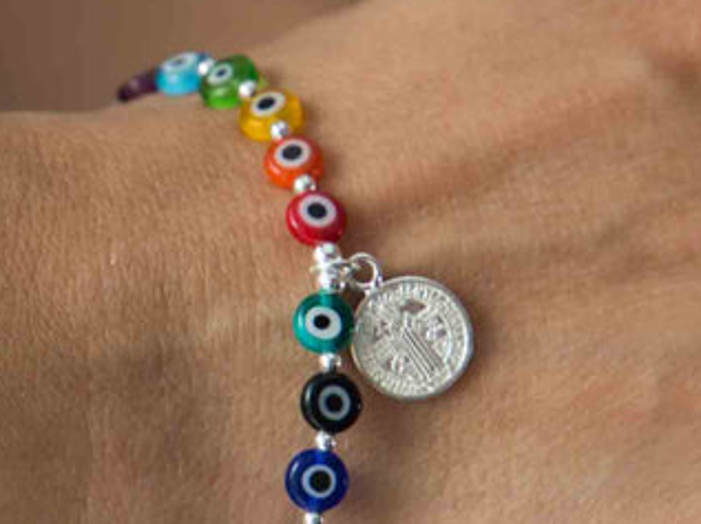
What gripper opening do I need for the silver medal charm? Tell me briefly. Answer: That'd be about 1.2 cm.
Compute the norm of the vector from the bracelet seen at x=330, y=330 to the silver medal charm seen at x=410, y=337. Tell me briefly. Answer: 0.9 cm or so.
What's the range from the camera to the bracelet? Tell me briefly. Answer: Approximately 28.7 cm.
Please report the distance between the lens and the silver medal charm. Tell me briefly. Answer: 29.1 cm.
